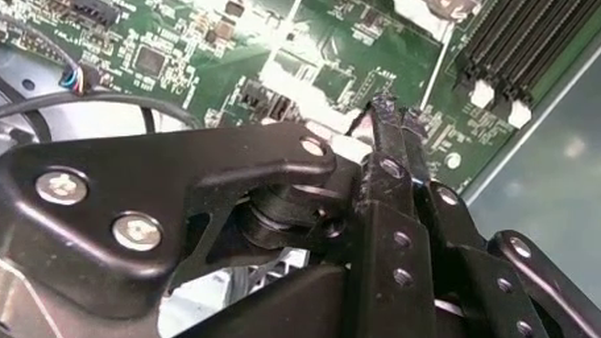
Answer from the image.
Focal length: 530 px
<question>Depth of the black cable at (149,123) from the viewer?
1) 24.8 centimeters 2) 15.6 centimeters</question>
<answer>1)</answer>
